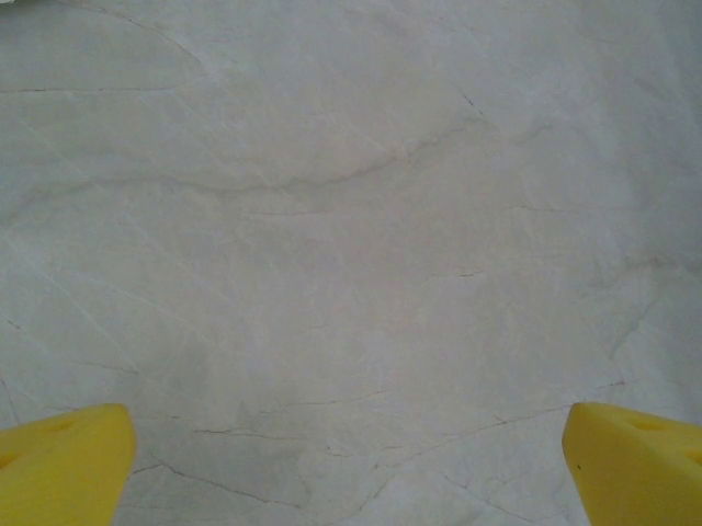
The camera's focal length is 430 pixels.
(1) Quick one: depth of the point at <512, 266>, in cm? Roughly is fine. Format: JSON
Solution: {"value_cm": 25}
(2) Tell me the distance between the camera and the point at <557, 187>. (in cm) Roughly is fine. Format: JSON
Solution: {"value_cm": 28}
(3) ok so the point at <545, 191> and the point at <75, 362>, which one is further away from the camera in this shot
Format: JSON
Solution: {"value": "point at <545, 191>"}
(4) Between the point at <679, 110> and the point at <303, 243>, which is nearer the lens? Format: JSON
Solution: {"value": "point at <303, 243>"}
(5) If you stretched a string from the point at <577, 427> straight to the point at <512, 266>, how long would it be, in cm? Roughly is fine. Format: JSON
Solution: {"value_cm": 17}
(6) The point at <577, 427> — depth, in cm? Roughly is fine. Format: JSON
Solution: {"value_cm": 9}
